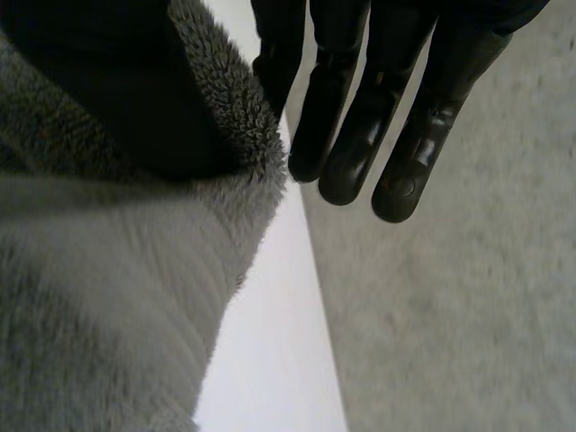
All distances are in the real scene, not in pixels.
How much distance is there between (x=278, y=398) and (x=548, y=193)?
445 millimetres

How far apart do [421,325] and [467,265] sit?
0.115m

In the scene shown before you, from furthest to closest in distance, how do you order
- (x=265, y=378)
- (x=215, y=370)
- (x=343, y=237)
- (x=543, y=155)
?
1. (x=343, y=237)
2. (x=543, y=155)
3. (x=265, y=378)
4. (x=215, y=370)

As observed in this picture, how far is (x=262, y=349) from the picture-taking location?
1.334ft

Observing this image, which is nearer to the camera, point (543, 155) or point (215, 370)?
point (215, 370)

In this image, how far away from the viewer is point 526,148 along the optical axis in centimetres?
49.1

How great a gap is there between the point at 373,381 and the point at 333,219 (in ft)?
0.893

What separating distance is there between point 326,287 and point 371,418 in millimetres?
220

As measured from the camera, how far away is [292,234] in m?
0.562

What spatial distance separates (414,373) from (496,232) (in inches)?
9.68

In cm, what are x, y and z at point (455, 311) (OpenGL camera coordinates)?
(25.4, -14.7, -52.4)

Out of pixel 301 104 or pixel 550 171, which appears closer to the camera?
pixel 550 171

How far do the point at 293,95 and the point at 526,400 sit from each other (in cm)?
59.4

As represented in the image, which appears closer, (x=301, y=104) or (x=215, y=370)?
(x=215, y=370)

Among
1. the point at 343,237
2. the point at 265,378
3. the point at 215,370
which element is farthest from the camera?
the point at 343,237

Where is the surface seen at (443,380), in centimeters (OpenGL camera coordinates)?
(23.7, -25.1, -52.7)

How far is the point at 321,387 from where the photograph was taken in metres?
0.532

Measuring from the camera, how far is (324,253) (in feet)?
2.023

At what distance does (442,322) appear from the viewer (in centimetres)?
53.1

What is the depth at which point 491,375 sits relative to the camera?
0.500 metres

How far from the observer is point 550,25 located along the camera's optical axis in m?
0.483

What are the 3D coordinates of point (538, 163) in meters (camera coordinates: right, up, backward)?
(0.349, 0.069, -0.484)

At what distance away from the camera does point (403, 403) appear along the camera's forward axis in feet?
1.807
